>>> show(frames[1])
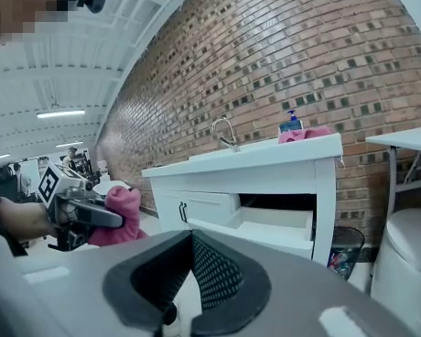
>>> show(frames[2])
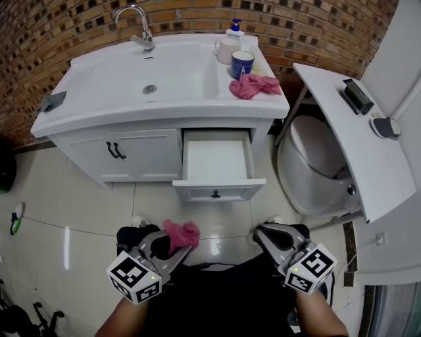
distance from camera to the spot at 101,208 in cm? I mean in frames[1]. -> 17.2 cm
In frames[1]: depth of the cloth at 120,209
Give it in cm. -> 17.5 cm
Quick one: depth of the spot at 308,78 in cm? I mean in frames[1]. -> 59.4 cm
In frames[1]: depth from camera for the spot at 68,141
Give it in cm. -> 322.2 cm
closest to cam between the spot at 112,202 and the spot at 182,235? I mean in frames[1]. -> The spot at 182,235
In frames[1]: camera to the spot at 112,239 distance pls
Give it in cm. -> 17.5 cm
